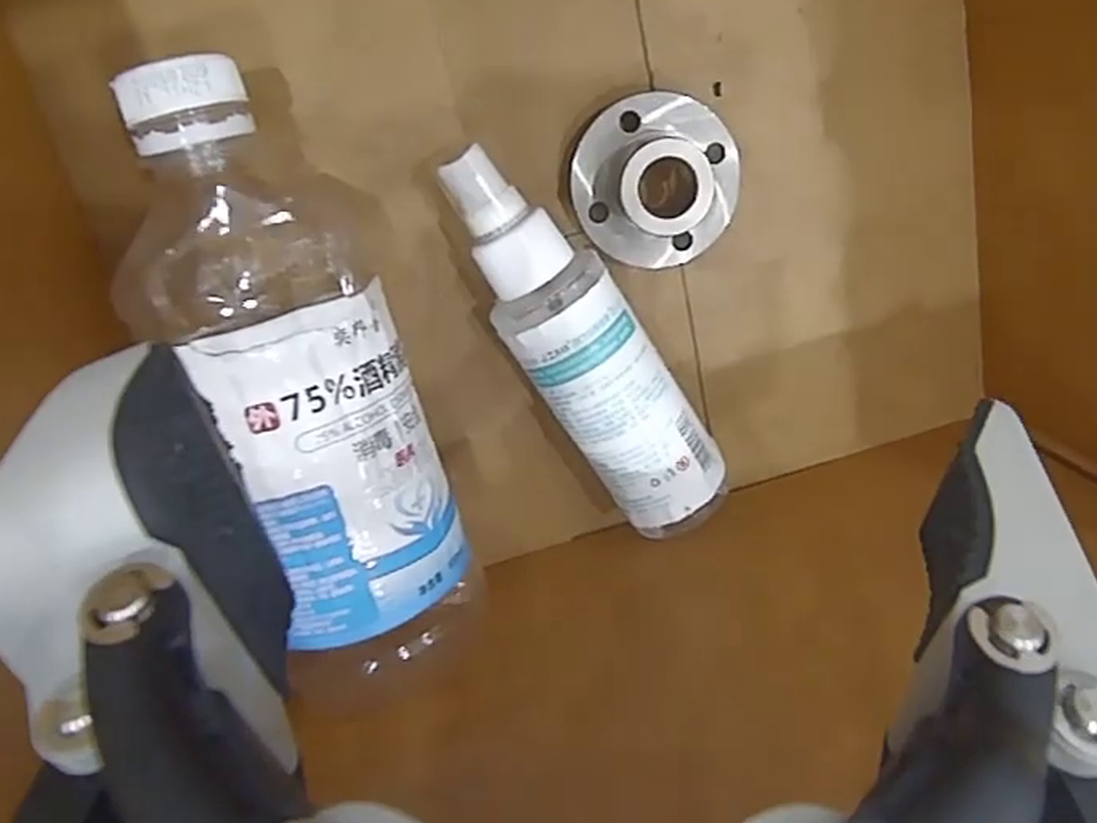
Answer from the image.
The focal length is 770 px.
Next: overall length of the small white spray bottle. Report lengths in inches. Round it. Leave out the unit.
5
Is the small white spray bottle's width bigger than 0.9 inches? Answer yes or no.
Yes.
